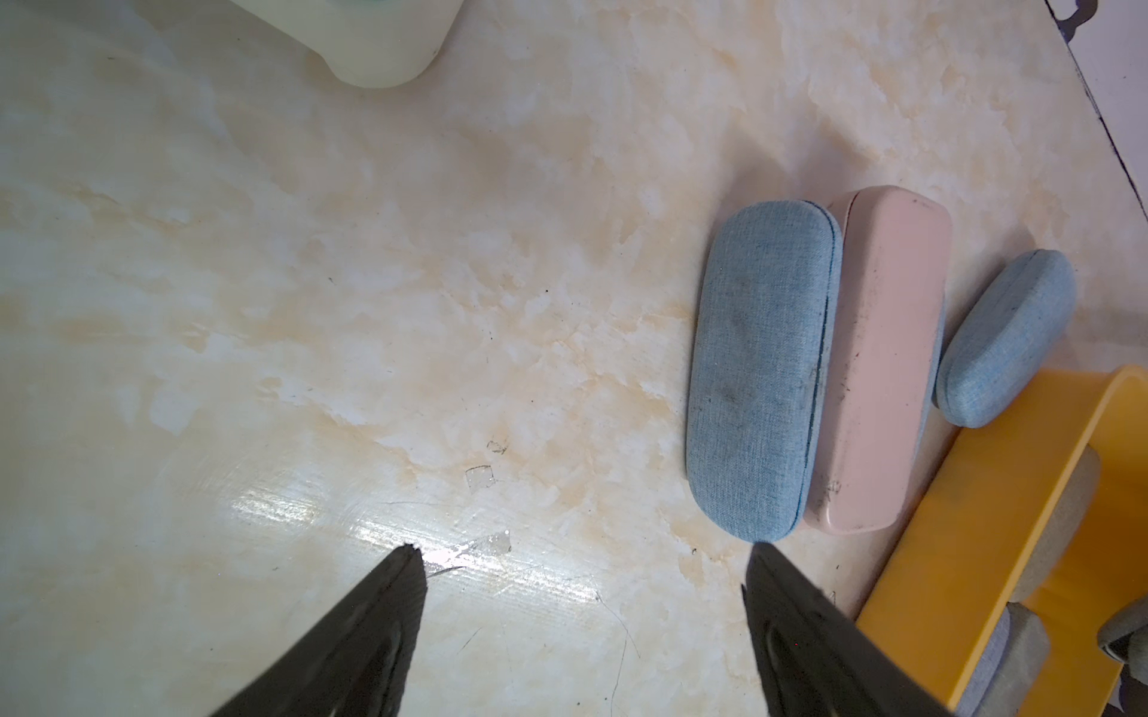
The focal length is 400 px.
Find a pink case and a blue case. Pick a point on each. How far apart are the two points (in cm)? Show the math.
Pink case: at (894, 227), depth: about 18.4 cm
Blue case: at (767, 309), depth: about 18.3 cm
Difference in the image plane: about 6.9 cm
Depth difference = 18.4 - 18.3 = 0.1 cm
Straight-line distance = sqrt(difference in the image plane^2 + depth difference^2) = sqrt(6.9^2 + 0.1^2) = 6.9 cm
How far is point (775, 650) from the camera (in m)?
0.079
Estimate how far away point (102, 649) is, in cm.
14.4
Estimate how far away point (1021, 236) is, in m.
0.335
